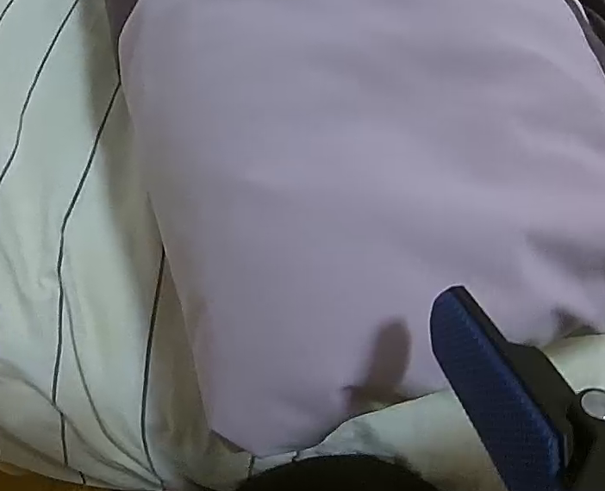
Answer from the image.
> The surface at [495, 79] — depth?
a) 18.3 cm b) 35.3 cm
a
> The surface at [39, 487] — depth?
a) 139.3 cm b) 34.9 cm c) 55.4 cm d) 87.8 cm
c
> The surface at [198, 336] — depth?
a) 17.3 cm b) 6.2 cm c) 10.3 cm d) 29.1 cm
a
> The surface at [88, 270] — depth?
a) 12.6 cm b) 26.7 cm
b
> The surface at [396, 159] — depth?
a) 7.3 cm b) 17.3 cm c) 26.5 cm d) 11.2 cm
b
> The surface at [520, 157] — depth?
a) 17.7 cm b) 72.3 cm c) 35.8 cm d) 145.9 cm
a
> If I'm looking through this camera, how far away is the surface at [142, 480]?
a) 13.2 cm b) 28.0 cm
b
> How distant is the surface at [520, 157] from the surface at [495, 79]?
a) 2.0 cm b) 3.1 cm
b
